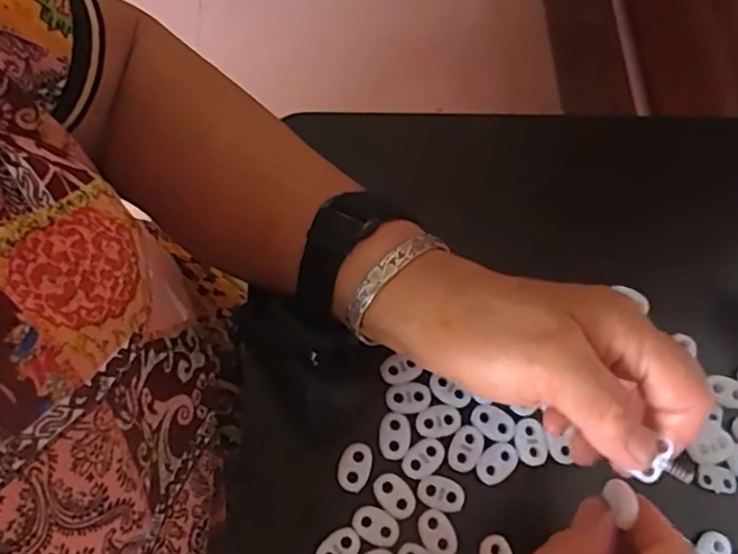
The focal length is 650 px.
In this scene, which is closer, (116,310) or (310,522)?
(116,310)

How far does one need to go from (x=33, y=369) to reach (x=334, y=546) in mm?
160

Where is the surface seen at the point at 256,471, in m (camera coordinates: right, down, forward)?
(-0.066, 0.113, 0.379)

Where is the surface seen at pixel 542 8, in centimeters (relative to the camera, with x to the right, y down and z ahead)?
(38.1, -59.1, 143.5)

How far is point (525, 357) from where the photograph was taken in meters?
0.223

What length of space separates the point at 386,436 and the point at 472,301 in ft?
0.371

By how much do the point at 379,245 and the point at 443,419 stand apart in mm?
110

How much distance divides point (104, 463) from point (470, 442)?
171 mm

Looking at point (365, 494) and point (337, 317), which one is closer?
point (337, 317)

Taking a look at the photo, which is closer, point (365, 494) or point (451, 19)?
point (365, 494)

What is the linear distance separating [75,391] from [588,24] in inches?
56.85

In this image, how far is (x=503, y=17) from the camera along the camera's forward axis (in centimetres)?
142.8

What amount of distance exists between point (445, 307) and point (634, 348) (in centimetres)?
6.9

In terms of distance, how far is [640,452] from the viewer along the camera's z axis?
23.4 cm

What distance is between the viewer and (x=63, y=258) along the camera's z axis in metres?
0.241

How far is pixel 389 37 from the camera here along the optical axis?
1453 millimetres

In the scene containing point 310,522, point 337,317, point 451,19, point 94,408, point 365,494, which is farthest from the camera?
point 451,19

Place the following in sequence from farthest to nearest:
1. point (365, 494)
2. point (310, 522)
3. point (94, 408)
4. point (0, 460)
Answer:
point (310, 522), point (365, 494), point (94, 408), point (0, 460)

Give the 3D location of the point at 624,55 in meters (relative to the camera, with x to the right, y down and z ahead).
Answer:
(0.545, -0.473, 1.392)

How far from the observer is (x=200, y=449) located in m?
0.319

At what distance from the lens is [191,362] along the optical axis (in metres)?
0.320

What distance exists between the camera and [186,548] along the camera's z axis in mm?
295

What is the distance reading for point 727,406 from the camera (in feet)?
1.107
